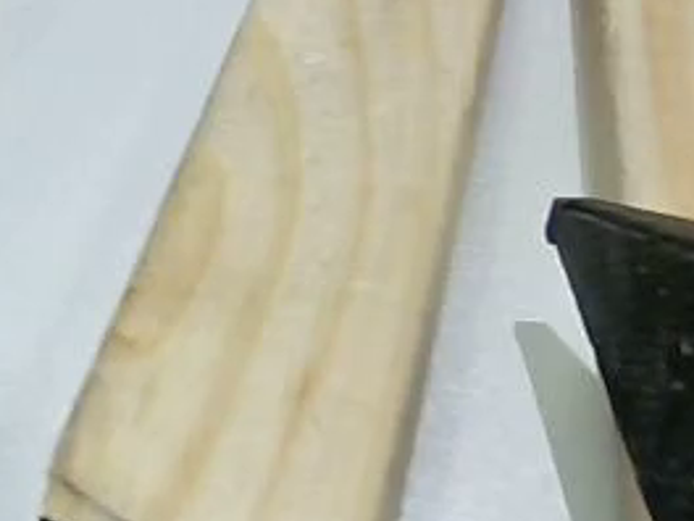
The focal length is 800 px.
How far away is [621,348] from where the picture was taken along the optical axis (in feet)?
0.292

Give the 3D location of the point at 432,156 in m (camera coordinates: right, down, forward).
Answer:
(0.010, -0.013, 0.104)

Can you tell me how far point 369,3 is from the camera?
11.8cm

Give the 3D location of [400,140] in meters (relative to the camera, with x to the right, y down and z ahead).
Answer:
(0.007, -0.015, 0.105)

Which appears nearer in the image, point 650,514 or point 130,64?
point 650,514

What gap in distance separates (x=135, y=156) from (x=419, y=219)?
5.3cm

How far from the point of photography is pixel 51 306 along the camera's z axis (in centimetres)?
11.5

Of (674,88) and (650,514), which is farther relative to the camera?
(674,88)

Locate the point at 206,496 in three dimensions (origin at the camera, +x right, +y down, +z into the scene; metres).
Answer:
(-0.014, 0.023, 0.081)

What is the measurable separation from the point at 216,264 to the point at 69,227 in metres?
0.040

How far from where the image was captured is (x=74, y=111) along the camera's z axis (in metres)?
0.133

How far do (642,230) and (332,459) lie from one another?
0.124 feet

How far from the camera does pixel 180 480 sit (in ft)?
0.268

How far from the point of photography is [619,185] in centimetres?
11.5

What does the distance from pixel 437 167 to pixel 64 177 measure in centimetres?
6.2

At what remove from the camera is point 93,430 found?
85 millimetres

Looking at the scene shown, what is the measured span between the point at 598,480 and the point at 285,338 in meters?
0.044

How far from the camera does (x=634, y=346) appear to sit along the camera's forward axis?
8.8cm

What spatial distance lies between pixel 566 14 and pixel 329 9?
48 mm

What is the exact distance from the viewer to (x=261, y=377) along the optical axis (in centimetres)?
8.8
